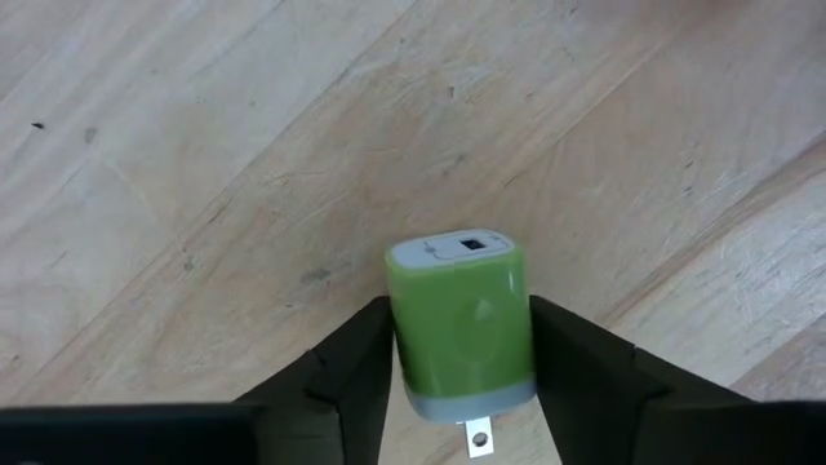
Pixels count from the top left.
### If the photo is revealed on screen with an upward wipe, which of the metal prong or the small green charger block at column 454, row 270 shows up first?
the metal prong

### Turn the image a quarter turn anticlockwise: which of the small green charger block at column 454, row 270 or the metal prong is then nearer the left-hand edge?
the small green charger block

